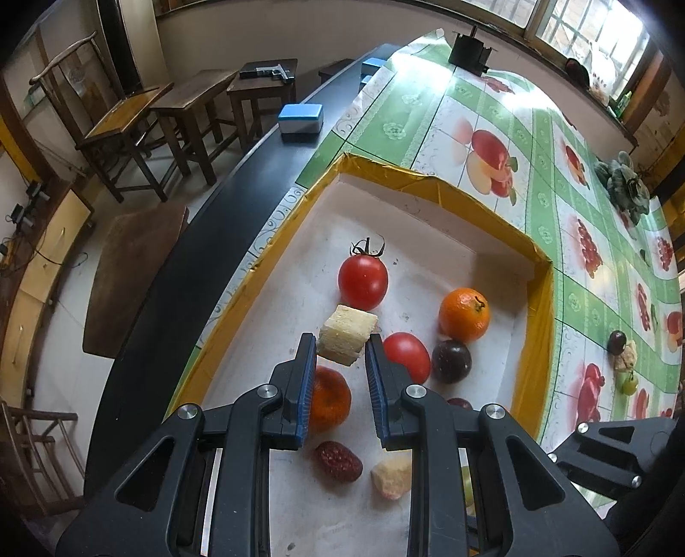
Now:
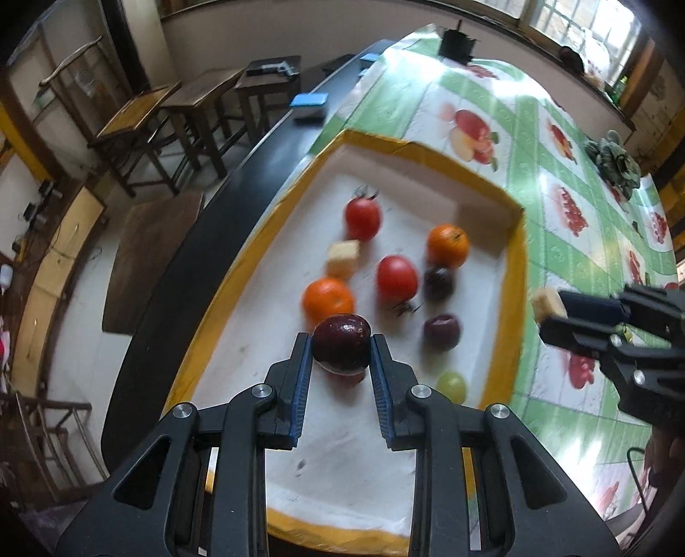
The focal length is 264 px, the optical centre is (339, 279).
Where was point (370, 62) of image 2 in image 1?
[375, 68]
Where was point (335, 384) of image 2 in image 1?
[326, 478]
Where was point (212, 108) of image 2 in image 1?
[203, 111]
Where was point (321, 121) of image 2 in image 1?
[315, 138]
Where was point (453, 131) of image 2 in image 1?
[470, 156]
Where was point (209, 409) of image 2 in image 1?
on the gripper
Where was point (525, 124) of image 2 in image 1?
[542, 146]
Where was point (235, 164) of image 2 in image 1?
[225, 172]
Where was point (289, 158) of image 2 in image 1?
[276, 183]
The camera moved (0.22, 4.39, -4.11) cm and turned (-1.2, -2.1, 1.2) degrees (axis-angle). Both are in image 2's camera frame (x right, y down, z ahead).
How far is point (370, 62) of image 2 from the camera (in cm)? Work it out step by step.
Same point in image 1: (375, 68)
Lens distortion: too large to triangulate
Estimated depth ≈ 32.8 cm
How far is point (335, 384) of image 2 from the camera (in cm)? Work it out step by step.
Same point in image 1: (326, 478)
Lens distortion: too large to triangulate
Estimated depth ≈ 17.1 cm
